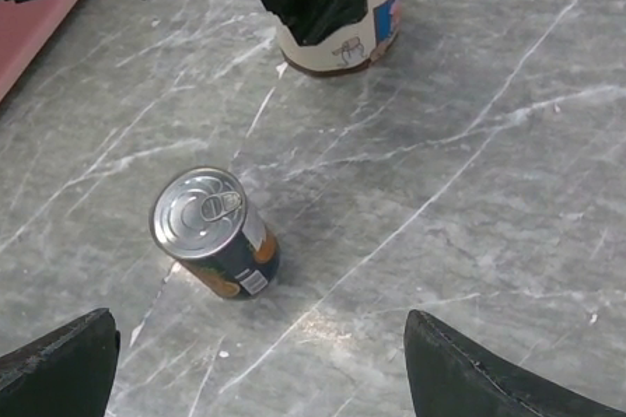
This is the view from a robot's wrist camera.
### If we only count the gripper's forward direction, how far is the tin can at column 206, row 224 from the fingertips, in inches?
7.4

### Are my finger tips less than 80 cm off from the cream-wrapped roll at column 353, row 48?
Yes.

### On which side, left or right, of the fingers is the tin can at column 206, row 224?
left

